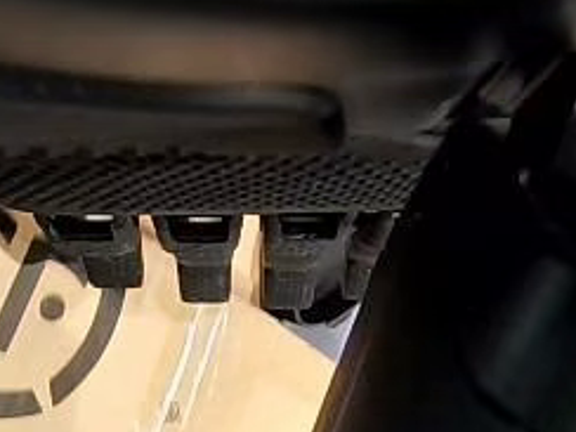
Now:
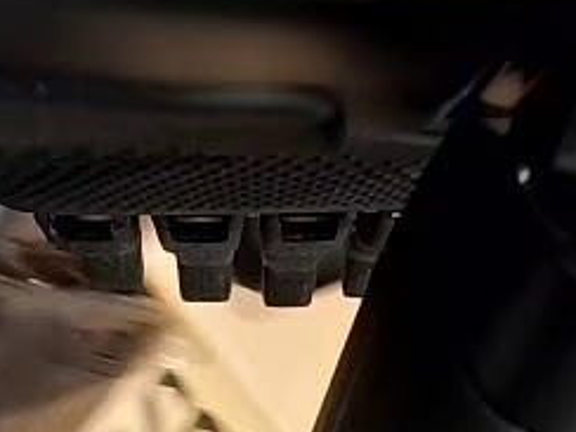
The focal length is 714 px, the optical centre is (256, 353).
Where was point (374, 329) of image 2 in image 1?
on the gripper
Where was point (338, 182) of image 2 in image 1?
on the gripper
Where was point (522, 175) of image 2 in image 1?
on the gripper
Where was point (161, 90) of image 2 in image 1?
on the gripper
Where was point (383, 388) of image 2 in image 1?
on the gripper
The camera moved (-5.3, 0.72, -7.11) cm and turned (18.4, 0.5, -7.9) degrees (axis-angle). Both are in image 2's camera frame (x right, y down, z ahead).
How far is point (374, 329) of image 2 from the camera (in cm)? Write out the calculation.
Match in image 1: it moves with the camera, so can't triangulate
Depth by eye ≈ 6.5 cm
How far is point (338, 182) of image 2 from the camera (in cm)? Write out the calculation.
Match in image 1: it moves with the camera, so can't triangulate
Depth by eye ≈ 7.9 cm
